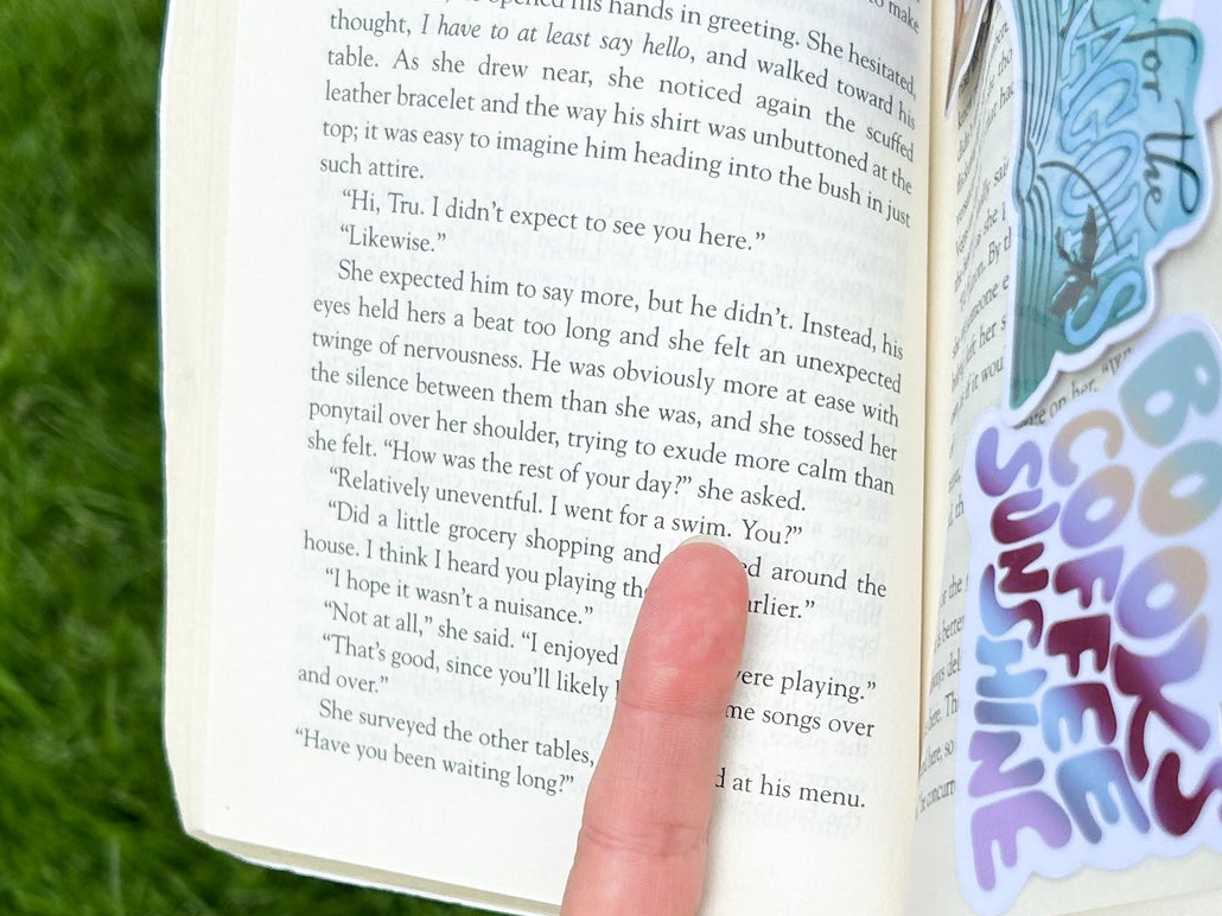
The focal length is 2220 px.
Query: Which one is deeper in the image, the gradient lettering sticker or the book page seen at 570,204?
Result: It's the book page.
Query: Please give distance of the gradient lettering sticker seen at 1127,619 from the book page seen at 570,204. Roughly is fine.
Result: They're about 10 centimeters apart.
